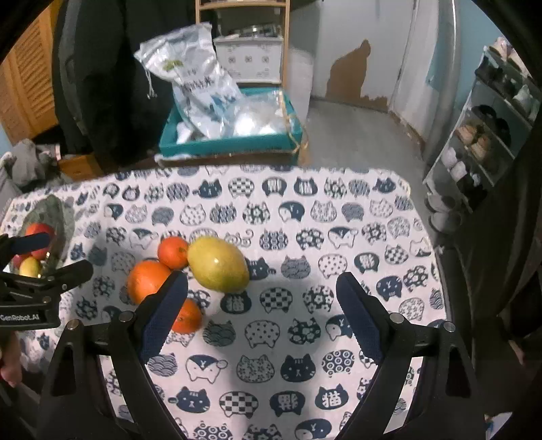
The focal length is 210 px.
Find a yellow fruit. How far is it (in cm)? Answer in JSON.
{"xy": [217, 263], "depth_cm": 21.9}
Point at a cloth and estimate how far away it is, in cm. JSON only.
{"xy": [275, 349], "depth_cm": 21.0}
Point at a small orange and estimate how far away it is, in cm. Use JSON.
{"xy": [189, 318], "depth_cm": 20.0}
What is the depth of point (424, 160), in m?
1.020
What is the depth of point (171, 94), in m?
0.508
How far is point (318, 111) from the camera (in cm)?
127.7
